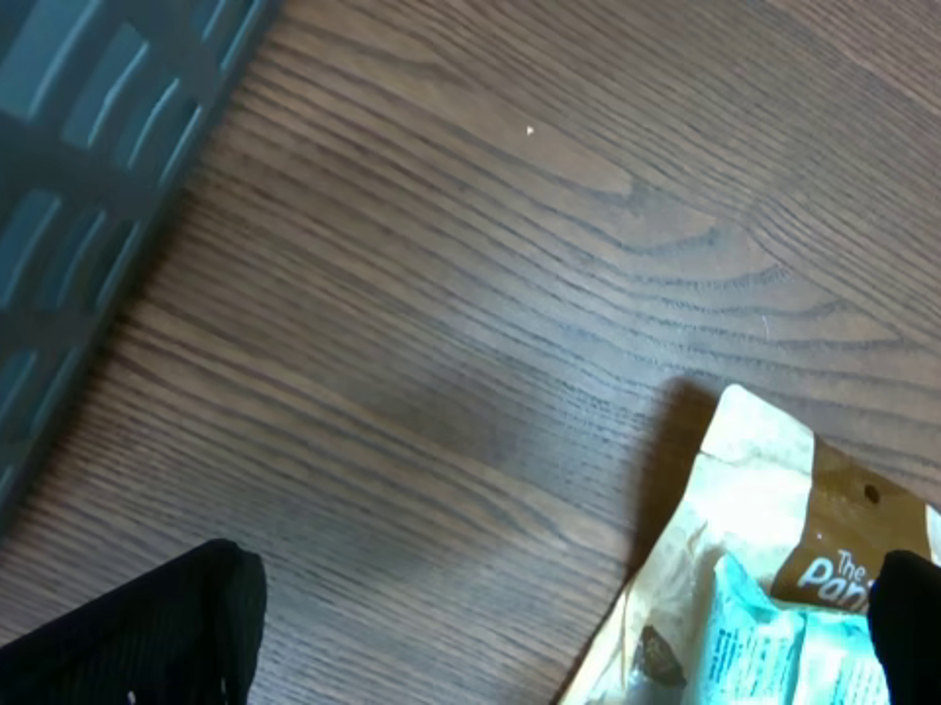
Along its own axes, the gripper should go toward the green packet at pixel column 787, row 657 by 7.1 cm right and 9.9 cm down.
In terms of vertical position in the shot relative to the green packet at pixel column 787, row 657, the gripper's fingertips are further up.
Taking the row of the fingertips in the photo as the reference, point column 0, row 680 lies below it.
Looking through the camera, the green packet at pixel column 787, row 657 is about 19.7 cm away.
